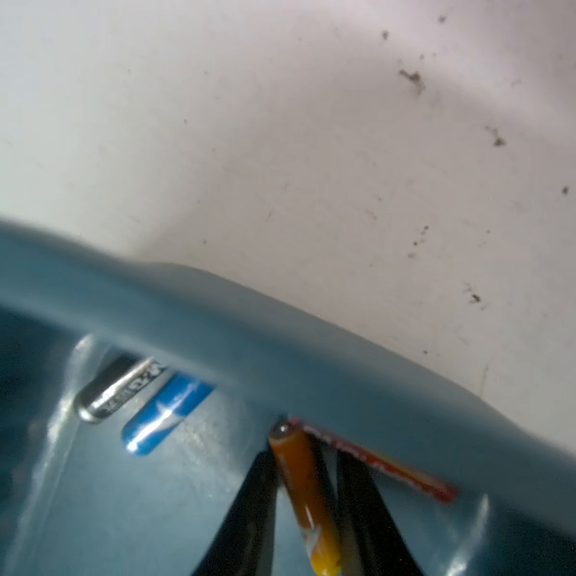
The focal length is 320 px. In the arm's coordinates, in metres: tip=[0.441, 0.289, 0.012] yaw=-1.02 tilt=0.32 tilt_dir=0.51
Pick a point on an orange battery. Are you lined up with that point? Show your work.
Orange battery: pixel (304, 499)
Spot straight below the gripper: (302, 471)
Gap right in the image ≈ 0.001 m
Gap up in the image ≈ -0.001 m
Image right, in the arm's axes = (cos(yaw), sin(yaw)) = (cos(-1.02), sin(-1.02)) = (0.523, -0.852)
Image up, in the arm's axes = (-sin(yaw), cos(yaw)) = (0.852, 0.523)
Move = gap right × image right + gap up × image up = 0.001 × (0.523, -0.852) + (-0.001) × (0.852, 0.523) = (0.000, -0.001) m
Goal = tip + move = (0.441, 0.289) + (0.000, -0.001) = (0.441, 0.288) m
Length of the move = √(0.000² + (-0.001)²) = 0.001 m
Lined up (within 0.02 m)? 0.001 < 0.02, so yes
